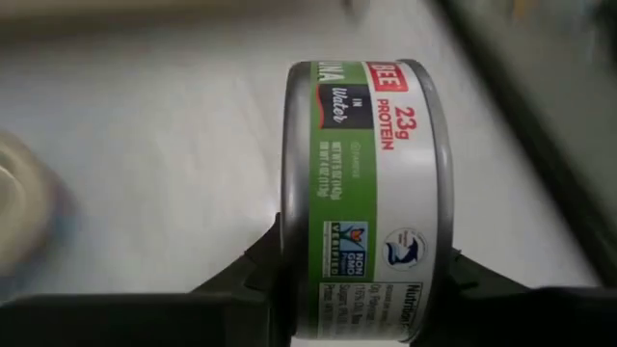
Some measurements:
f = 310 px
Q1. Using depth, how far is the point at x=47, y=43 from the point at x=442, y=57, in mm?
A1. About 360 mm apart.

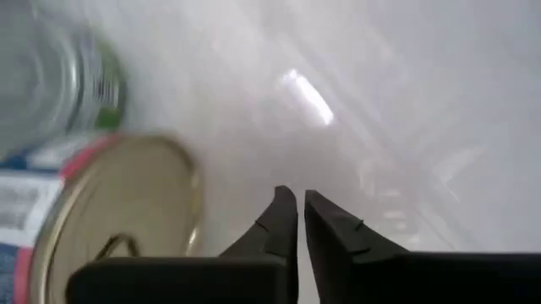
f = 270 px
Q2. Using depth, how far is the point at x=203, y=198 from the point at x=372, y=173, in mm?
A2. About 94 mm apart.

